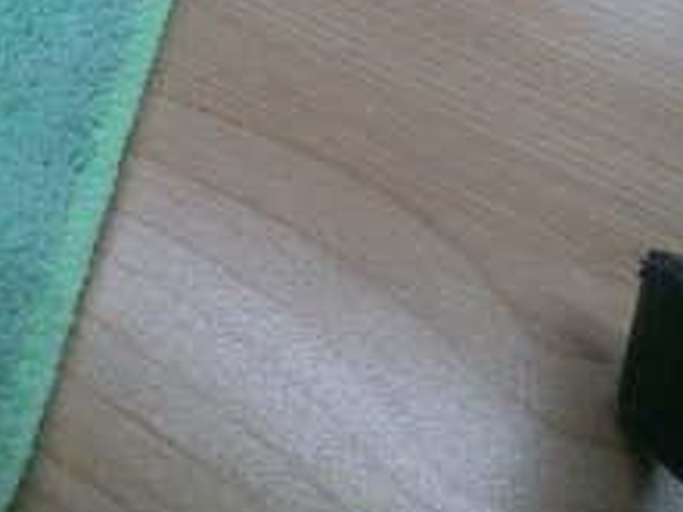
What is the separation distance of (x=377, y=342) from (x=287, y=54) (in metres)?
0.055

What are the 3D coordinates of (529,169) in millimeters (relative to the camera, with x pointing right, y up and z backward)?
(31, 15, -119)

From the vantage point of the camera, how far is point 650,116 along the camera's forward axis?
0.127 m

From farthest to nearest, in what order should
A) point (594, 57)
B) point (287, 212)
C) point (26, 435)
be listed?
point (594, 57) → point (287, 212) → point (26, 435)

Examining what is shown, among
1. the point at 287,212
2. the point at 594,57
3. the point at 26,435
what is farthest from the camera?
the point at 594,57

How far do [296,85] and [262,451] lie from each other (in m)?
0.063

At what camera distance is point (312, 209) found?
0.361 ft

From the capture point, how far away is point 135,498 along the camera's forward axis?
8.9cm

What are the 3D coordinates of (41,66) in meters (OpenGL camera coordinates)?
(-0.053, 0.034, -0.113)

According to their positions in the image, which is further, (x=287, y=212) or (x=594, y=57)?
(x=594, y=57)

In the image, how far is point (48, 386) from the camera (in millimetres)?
92

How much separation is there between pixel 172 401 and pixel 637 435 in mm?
66

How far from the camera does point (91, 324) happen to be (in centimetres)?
9.7

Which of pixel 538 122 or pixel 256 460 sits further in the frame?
pixel 538 122

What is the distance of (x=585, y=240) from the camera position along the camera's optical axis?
4.53 inches

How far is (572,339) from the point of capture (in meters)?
0.108

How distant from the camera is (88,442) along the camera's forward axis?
0.091 m

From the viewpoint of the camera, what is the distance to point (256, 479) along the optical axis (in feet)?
0.304

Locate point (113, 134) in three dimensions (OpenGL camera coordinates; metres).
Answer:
(-0.039, 0.021, -0.110)

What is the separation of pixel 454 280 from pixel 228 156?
0.136 feet

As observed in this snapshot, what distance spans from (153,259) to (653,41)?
100 mm

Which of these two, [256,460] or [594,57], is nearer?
[256,460]
